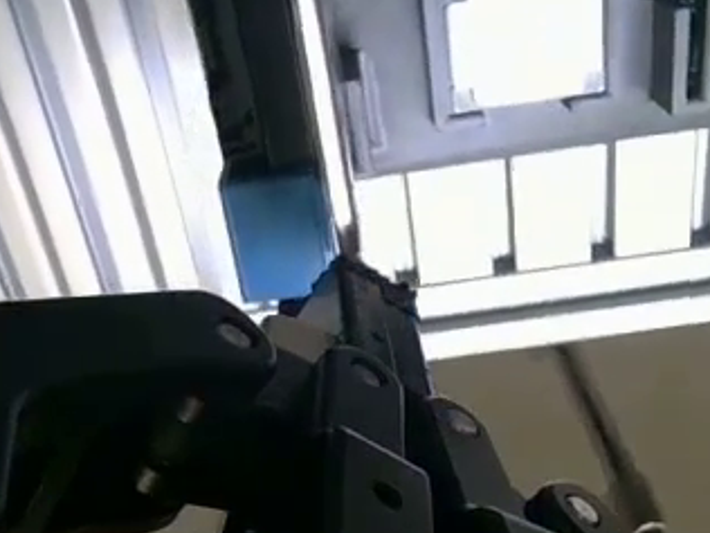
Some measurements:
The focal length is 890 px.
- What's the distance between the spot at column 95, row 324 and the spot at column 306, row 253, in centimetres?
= 8.5
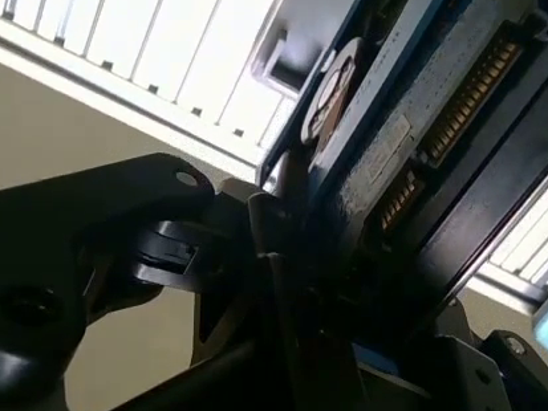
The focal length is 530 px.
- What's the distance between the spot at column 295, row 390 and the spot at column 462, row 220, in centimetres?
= 4.9
